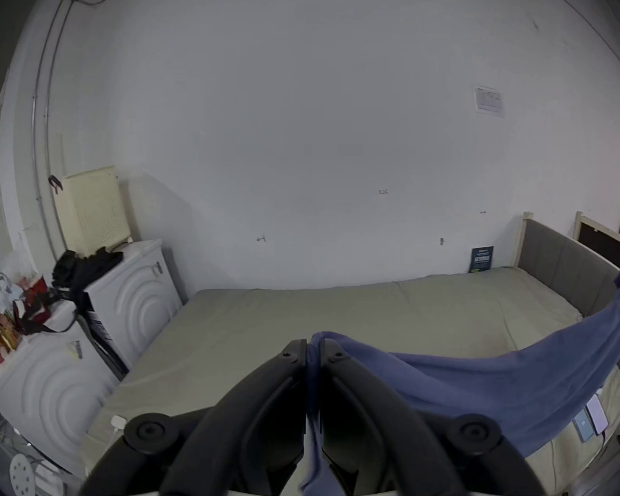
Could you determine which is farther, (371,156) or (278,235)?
(278,235)

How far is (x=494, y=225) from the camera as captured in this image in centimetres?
101.6

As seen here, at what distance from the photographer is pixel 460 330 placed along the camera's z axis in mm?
708

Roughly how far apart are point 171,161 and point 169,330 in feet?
2.96

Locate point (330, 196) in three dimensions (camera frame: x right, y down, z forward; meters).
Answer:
(0.100, -0.252, 1.059)

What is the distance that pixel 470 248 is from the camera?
1.09m

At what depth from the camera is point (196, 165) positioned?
3.436ft

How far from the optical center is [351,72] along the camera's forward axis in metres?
0.82

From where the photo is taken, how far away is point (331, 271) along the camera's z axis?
1205 mm

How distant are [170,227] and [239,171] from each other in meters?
0.58

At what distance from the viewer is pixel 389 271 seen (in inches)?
46.32

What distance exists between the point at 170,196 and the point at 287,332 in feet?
3.31

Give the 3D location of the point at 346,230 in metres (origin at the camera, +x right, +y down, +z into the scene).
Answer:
(0.185, -0.090, 1.114)

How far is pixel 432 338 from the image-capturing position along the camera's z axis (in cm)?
71.3

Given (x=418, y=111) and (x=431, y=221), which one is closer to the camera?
(x=418, y=111)

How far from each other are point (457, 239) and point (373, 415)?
130.7cm

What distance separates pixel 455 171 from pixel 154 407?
163.0 cm

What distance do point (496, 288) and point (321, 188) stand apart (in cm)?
105.7

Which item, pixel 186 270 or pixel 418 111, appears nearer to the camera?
pixel 418 111

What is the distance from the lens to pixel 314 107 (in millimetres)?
904

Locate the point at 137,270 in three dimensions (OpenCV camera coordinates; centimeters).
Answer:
(-86.6, 11.4, 90.0)
